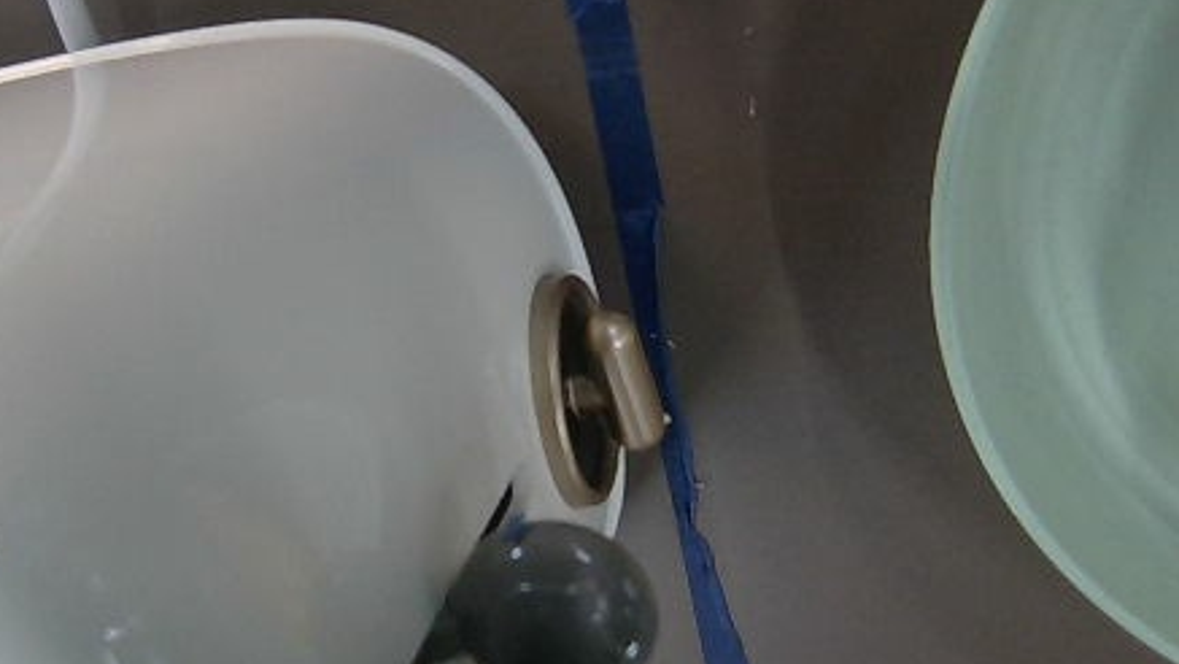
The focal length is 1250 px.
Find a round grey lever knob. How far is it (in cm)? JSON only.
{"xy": [554, 614], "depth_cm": 15.9}
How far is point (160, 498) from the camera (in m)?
0.126
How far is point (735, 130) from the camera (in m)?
0.230
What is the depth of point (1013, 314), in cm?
21.3
